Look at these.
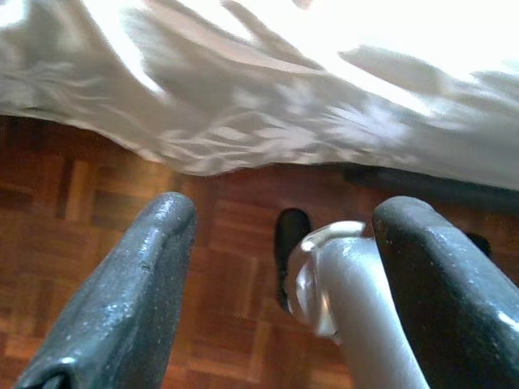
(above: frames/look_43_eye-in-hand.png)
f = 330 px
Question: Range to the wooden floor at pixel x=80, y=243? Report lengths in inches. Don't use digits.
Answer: twenty-eight inches

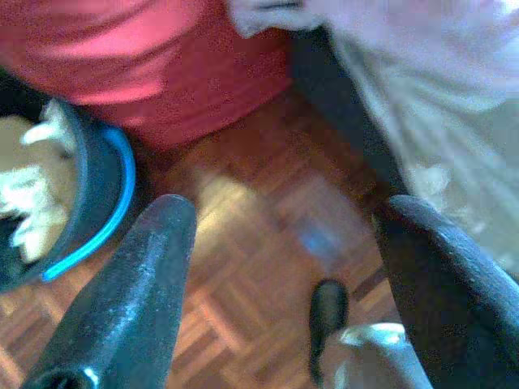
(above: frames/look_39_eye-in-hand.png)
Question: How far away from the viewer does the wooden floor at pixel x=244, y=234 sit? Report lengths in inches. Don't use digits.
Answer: twenty-six inches

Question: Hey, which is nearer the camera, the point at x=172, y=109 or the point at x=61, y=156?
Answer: the point at x=61, y=156

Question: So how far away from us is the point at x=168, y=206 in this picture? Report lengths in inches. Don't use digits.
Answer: three inches

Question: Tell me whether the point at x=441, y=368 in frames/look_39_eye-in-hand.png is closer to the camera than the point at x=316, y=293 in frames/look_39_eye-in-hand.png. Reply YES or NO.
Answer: YES

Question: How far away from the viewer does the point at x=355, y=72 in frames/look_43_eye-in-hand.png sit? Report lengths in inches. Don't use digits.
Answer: ten inches

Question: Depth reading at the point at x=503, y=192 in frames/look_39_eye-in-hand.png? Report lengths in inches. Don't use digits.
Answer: thirteen inches

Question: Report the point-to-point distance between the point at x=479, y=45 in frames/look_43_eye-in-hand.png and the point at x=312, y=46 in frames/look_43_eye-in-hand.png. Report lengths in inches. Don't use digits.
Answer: five inches

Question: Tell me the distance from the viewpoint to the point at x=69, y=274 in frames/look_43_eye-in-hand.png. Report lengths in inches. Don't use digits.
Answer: twenty-eight inches

